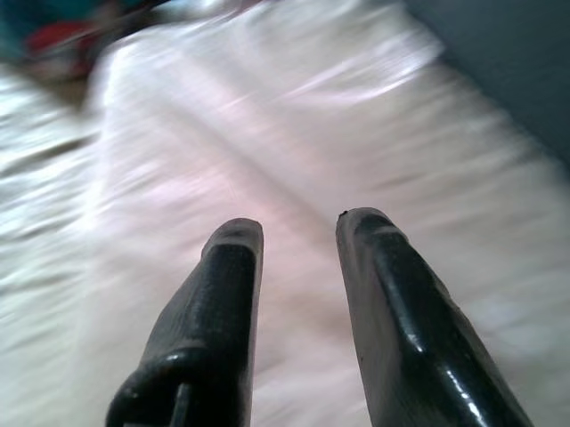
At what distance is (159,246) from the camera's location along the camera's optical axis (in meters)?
0.225

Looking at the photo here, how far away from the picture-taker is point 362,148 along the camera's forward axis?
0.255 meters

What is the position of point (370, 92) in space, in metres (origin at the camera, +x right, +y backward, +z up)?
(0.071, -0.293, 0.097)

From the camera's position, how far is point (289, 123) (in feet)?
0.936

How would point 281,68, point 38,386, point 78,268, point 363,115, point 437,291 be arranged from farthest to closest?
1. point 281,68
2. point 363,115
3. point 78,268
4. point 38,386
5. point 437,291

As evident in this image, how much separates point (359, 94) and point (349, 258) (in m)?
0.238

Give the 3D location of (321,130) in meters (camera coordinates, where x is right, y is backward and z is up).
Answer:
(0.028, -0.273, 0.061)

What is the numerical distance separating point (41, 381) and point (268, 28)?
1.211 ft

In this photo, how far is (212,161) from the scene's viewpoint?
272 millimetres

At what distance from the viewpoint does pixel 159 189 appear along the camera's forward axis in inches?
10.22

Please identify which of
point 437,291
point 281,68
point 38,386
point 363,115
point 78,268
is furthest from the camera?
point 281,68

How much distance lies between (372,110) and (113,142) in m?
0.218

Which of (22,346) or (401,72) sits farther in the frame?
(401,72)

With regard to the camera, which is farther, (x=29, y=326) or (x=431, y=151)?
(x=431, y=151)

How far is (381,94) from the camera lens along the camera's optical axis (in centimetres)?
29.0

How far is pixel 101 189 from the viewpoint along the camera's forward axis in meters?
0.271

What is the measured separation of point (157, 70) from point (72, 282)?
0.235m

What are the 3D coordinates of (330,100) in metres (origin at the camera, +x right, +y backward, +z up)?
(0.039, -0.294, 0.091)

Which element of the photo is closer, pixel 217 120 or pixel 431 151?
pixel 431 151

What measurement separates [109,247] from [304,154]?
14.7 cm

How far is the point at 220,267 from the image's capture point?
66 mm

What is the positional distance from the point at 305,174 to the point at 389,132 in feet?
0.245

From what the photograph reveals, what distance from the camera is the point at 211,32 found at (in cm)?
39.9
